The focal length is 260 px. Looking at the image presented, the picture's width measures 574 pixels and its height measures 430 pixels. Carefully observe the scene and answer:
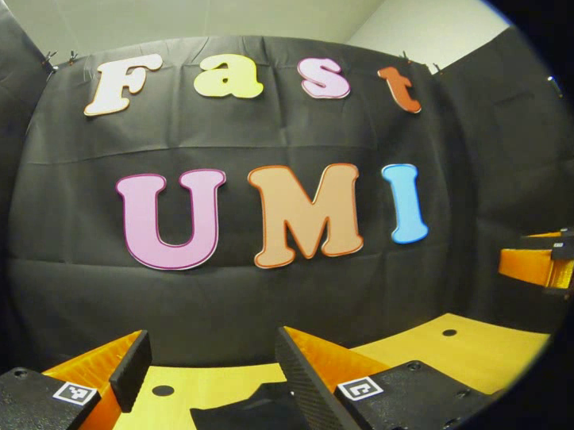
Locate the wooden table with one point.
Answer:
[450, 354]

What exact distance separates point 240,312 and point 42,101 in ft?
3.704

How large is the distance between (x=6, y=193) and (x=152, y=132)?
21.50 inches

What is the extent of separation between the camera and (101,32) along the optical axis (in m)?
1.093

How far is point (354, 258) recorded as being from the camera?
699 millimetres

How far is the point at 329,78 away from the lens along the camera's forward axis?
2.563 ft

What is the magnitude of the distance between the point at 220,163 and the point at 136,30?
6.262ft

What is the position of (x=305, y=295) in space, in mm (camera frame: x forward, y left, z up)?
(650, -60, -243)

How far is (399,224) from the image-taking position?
2.390 feet

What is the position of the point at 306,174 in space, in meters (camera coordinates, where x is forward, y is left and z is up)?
(0.689, -0.056, 0.124)

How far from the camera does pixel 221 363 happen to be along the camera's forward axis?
554 millimetres

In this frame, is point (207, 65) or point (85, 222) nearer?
point (85, 222)

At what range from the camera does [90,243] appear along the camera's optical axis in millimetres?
521

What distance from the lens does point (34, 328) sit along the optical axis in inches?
14.94

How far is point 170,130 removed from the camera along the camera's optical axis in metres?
0.636

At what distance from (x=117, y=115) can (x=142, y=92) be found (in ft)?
0.417

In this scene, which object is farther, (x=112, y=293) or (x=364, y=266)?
(x=364, y=266)
